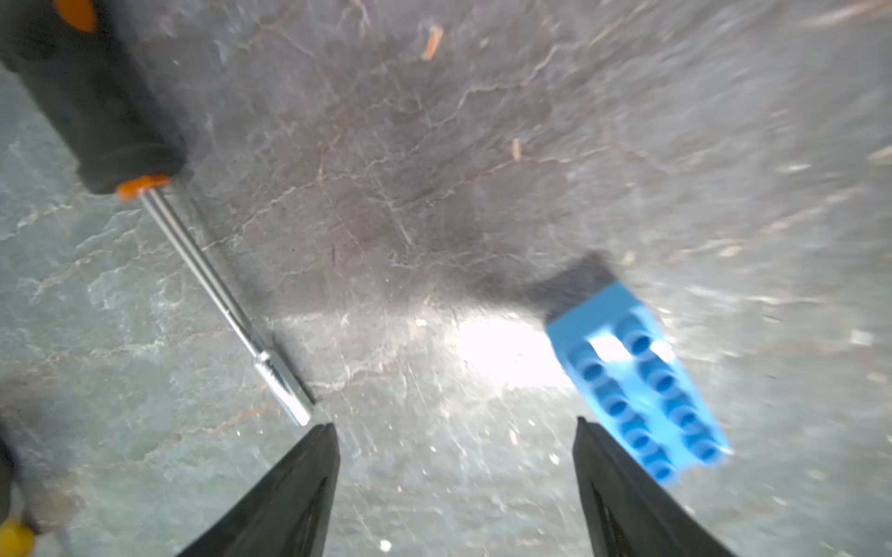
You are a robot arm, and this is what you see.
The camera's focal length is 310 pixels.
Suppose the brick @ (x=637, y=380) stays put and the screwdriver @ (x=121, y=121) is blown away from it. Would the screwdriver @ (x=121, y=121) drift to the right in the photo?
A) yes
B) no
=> B
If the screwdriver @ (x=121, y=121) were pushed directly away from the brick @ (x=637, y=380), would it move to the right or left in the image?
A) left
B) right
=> A
